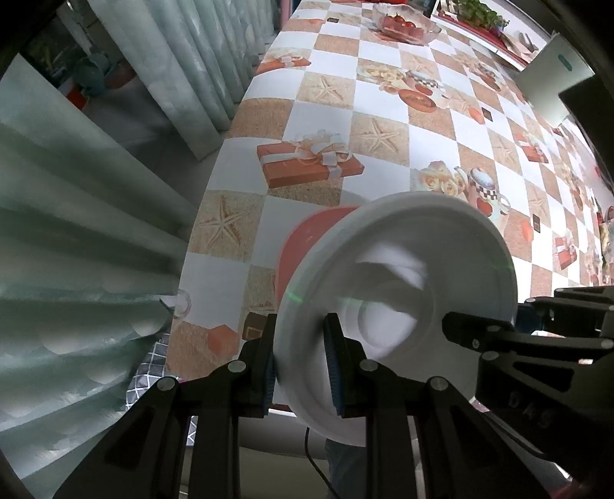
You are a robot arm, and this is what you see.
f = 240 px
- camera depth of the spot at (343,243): 9 cm
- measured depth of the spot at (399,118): 22 cm
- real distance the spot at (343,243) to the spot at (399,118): 22 cm
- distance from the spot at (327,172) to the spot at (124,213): 47 cm
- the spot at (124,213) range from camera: 42 cm
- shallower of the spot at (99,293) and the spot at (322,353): the spot at (322,353)
